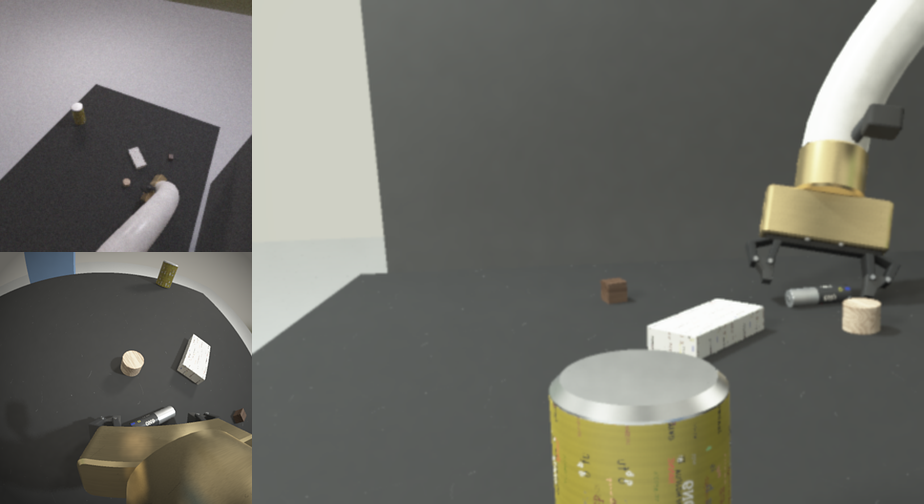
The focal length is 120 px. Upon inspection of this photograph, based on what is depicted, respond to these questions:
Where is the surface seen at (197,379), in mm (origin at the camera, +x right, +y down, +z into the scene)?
(130, 2, 198)

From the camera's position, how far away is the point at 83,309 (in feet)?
0.85

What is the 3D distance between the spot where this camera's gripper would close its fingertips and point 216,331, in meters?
0.39

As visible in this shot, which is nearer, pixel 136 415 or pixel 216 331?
pixel 136 415

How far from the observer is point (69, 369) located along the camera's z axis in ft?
0.60

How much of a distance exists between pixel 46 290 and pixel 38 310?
158 millimetres

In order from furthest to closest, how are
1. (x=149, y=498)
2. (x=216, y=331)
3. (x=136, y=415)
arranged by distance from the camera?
(x=216, y=331) → (x=136, y=415) → (x=149, y=498)

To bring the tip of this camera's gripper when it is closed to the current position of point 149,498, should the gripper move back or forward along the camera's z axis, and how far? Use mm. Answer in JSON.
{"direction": "back", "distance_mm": 127}

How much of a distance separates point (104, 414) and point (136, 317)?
0.740 feet

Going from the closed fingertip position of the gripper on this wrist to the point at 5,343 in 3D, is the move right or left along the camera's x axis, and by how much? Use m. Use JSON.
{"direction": "left", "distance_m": 0.336}

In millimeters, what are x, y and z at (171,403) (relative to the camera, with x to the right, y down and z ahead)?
(74, 40, 184)

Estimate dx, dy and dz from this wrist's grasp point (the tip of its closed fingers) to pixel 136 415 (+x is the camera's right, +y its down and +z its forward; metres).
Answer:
(-0.024, -0.007, 0.016)

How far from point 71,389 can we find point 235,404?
1.131ft

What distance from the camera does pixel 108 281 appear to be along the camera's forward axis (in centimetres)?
36.1

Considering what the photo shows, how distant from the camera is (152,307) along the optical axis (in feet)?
0.99

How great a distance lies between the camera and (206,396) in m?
0.20

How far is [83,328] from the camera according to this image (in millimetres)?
228

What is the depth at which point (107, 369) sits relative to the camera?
0.19 metres

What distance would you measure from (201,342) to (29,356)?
14.34 inches

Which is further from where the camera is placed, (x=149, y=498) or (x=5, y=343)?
(x=5, y=343)

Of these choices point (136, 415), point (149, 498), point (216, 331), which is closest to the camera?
point (149, 498)

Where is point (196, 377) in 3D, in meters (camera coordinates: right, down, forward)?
(0.127, -0.001, 0.196)

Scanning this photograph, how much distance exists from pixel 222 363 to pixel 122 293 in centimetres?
36.0

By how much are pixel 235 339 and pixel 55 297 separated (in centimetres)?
68.1

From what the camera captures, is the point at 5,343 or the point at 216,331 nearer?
the point at 5,343

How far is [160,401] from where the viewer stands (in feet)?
0.60

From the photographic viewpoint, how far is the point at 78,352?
20.1 centimetres
